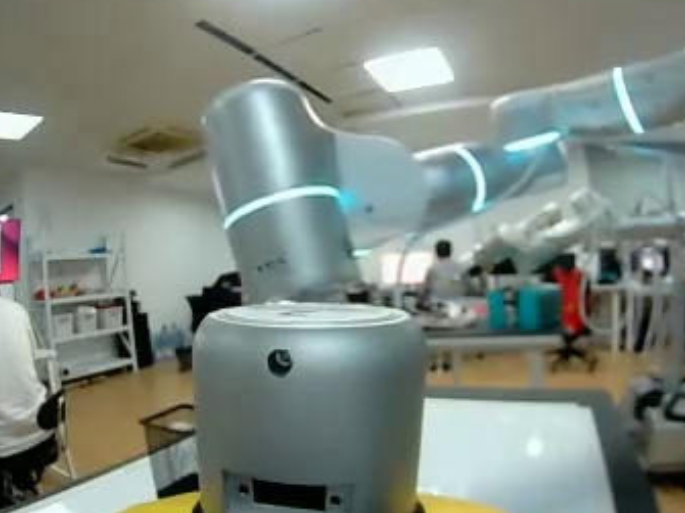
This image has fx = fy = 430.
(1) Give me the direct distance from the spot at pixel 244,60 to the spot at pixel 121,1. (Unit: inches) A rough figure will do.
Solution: 45 in
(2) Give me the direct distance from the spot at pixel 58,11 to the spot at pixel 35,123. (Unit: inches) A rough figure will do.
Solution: 67 in
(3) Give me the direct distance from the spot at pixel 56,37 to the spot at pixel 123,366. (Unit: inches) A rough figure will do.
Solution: 162 in
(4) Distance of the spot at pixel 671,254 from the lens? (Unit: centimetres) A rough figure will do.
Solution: 176 cm
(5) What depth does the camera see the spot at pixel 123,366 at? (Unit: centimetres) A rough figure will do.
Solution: 486 cm
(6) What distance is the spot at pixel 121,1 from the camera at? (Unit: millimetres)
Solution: 1927 mm
